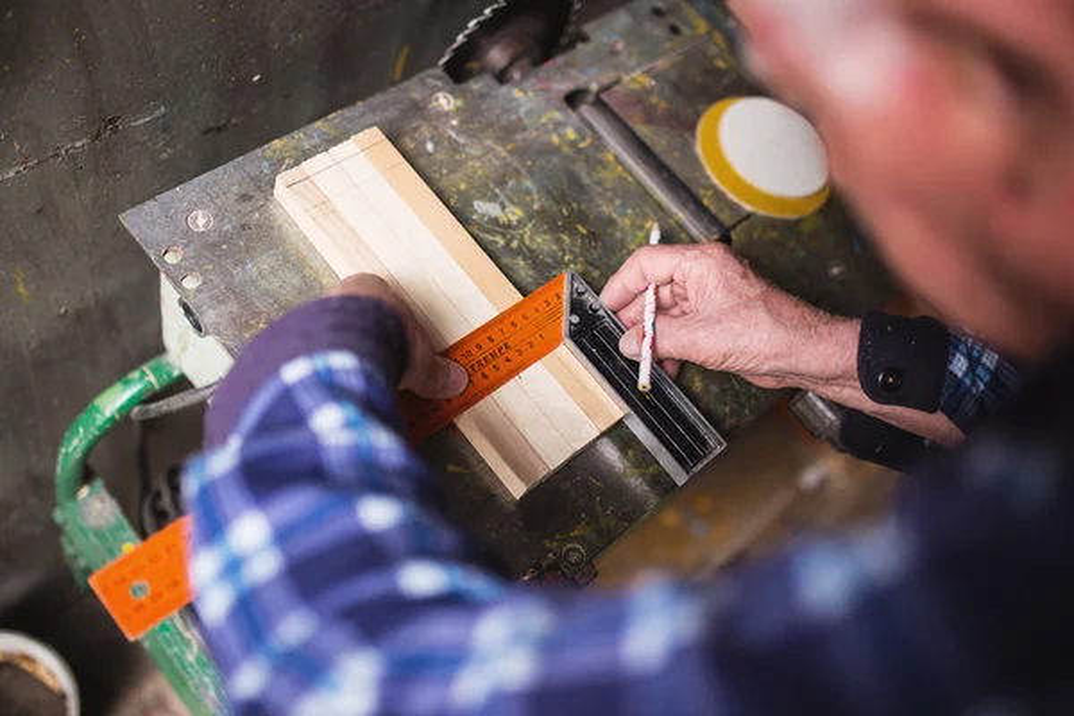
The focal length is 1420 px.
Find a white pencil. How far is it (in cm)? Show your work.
Position in the image: (648, 326)
Endpoints: (645, 391), (656, 224)
Apparent span = sqrt((656 - 645)**2 + (391 - 224)**2) = 167 px
Actual span ~ 10.8 cm
Distance from the camera = focal length * actual span / apparent span = 1420 * 10.8 / 167 = 91.8 cm
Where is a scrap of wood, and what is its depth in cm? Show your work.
Position in the image: (444, 298)
Endpoints: (323, 154), (573, 451)
Apparent span = sqrt((573 - 323)**2 + (451 - 154)**2) = 388 px
Actual span ~ 25.0 cm
Distance from the camera = focal length * actual span / apparent span = 1420 * 25.0 / 388 = 91.5 cm
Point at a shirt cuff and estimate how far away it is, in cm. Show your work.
Position in the image: (308, 339)
Endpoints: (206, 414), (394, 312)
Apparent span = sqrt((394 - 206)**2 + (414 - 312)**2) = 214 px
Actual span ~ 11.3 cm
Distance from the camera = focal length * actual span / apparent span = 1420 * 11.3 / 214 = 75.0 cm
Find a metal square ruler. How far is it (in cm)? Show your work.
Position in the image: (487, 369)
Endpoints: (95, 589), (659, 369)
Apparent span = sqrt((659 - 95)**2 + (589 - 369)**2) = 605 px
Actual span ~ 39.1 cm
Distance from the camera = focal length * actual span / apparent span = 1420 * 39.1 / 605 = 91.8 cm
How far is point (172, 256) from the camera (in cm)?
89.6
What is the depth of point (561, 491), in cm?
90.4
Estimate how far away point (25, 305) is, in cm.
106.5
